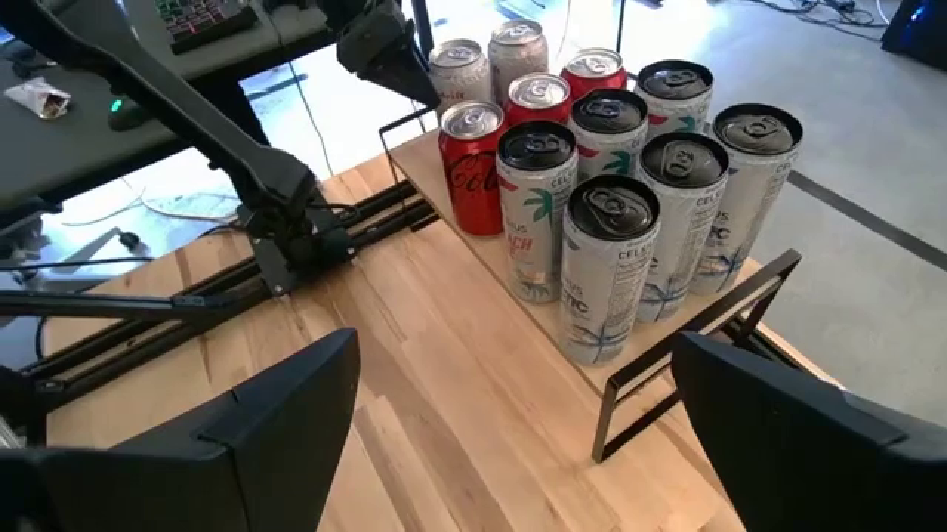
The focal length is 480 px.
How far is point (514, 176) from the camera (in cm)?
32.3
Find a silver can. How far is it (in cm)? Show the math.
Pixel: (518, 50)
Endpoints: (491, 65), (548, 59)
Size in pixels = √((548 - 491)² + (65 - 59)²) = 57 px
True size ≈ 6.1 cm
Depth = focal length × true size / size in pixels = 480 × 6.1 / 57 = 51.4 cm
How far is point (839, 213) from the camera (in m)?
1.745
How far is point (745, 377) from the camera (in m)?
0.083
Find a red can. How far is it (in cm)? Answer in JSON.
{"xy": [471, 120], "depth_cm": 41.2}
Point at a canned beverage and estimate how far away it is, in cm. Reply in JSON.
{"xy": [537, 161], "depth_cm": 32.0}
